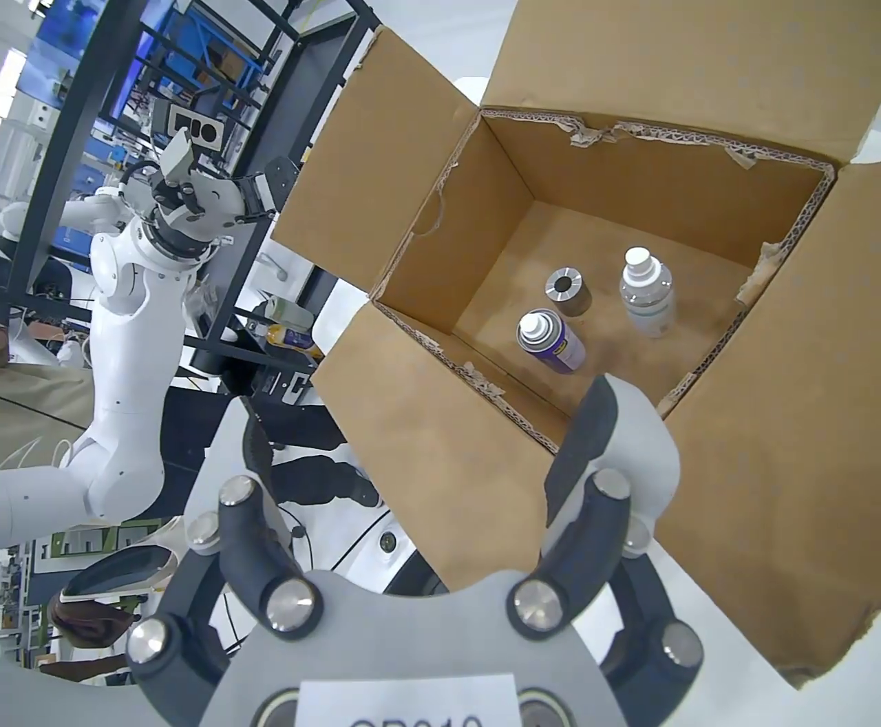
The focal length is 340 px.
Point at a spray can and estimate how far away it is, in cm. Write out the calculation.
Pixel: (542, 334)
Edge pixels: (535, 357), (566, 326)
Apparent size = √((566 − 535)² + (357 − 326)²) = 44 px
Real size ≈ 4.0 cm
Depth = focal length × real size / apparent size = 340 × 4.0 / 44 = 30.9 cm
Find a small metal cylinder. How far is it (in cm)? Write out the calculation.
Pixel: (567, 291)
Edge pixels: (551, 301), (585, 284)
Apparent size = √((585 − 551)² + (301 − 284)²) = 38 px
Real size ≈ 3.8 cm
Depth = focal length × real size / apparent size = 340 × 3.8 / 38 = 34.0 cm
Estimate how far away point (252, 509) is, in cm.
7.2
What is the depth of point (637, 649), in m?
0.07
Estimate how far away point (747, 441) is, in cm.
14.9
